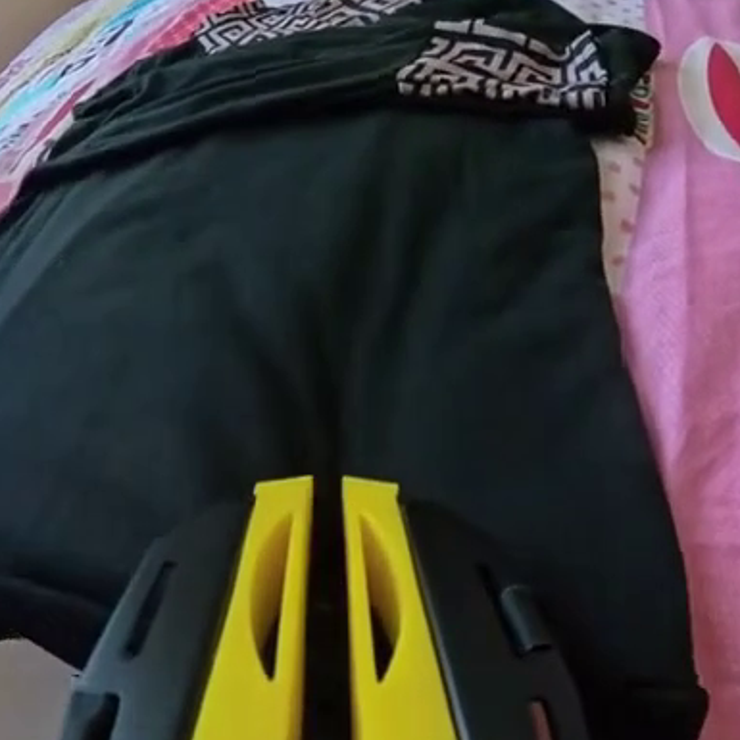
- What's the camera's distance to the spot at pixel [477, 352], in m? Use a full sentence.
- The camera is separated from the spot at pixel [477, 352] by 0.192m.
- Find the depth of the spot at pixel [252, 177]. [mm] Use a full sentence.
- From where the picture was taken, the spot at pixel [252, 177] is about 294mm away.
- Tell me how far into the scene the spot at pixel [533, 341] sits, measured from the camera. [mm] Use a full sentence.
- In this image, the depth of the spot at pixel [533, 341] is roughly 191mm.
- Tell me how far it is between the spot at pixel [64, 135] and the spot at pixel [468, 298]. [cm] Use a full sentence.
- A straight line from the spot at pixel [64, 135] to the spot at pixel [468, 298] would be 42.1cm long.
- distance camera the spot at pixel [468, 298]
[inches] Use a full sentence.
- Along the camera's viewing axis, the spot at pixel [468, 298] is 8.3in out.
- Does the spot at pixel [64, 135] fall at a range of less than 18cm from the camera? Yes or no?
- No.
